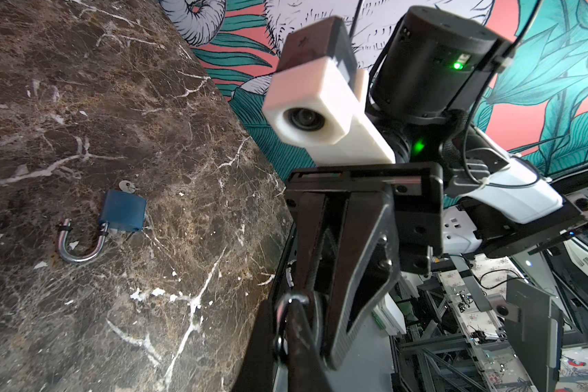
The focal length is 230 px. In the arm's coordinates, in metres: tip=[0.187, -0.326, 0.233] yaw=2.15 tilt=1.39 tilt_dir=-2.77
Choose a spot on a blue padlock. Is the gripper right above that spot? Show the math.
Blue padlock: at (124, 206)
Going straight down, the gripper lands at: (69, 386)
Offset right in the picture: about -0.037 m, after correcting for the viewing angle (in raw pixels, the point is right of the landing spot)
Offset up in the picture: about 0.150 m
Picture right, in the arm's axes = (cos(yaw), sin(yaw)) = (cos(2.15), sin(2.15)) = (-0.547, 0.837)
Picture up, in the arm's axes = (-sin(yaw), cos(yaw)) = (-0.837, -0.547)
Move = offset right * picture right + offset up * picture up = -0.037 * (-0.547, 0.837) + 0.150 * (-0.837, -0.547) = (-0.105, -0.113) m
Target = tip + move = (0.187, -0.326) + (-0.105, -0.113) = (0.082, -0.439) m
Length of the move = sqrt((-0.105)^2 + (-0.113)^2) = 0.154 m
Lined up (within 0.02 m)? 0.154 >= 0.02, so no
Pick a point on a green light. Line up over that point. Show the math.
Green light: at (417, 148)
Going straight down, the gripper lands at: (69, 386)
Offset right in the picture: about 0.101 m
Offset up in the picture: about 0.140 m
Picture right, in the arm's axes = (cos(yaw), sin(yaw)) = (cos(2.15), sin(2.15)) = (-0.547, 0.837)
Picture up, in the arm's axes = (-sin(yaw), cos(yaw)) = (-0.837, -0.547)
Move = offset right * picture right + offset up * picture up = 0.101 * (-0.547, 0.837) + 0.140 * (-0.837, -0.547) = (-0.172, 0.008) m
Target = tip + move = (0.187, -0.326) + (-0.172, 0.008) = (0.015, -0.318) m
Length of the move = sqrt((-0.172)^2 + 0.008^2) = 0.172 m
Lined up already (within 0.02 m)? 0.172 >= 0.02, so no
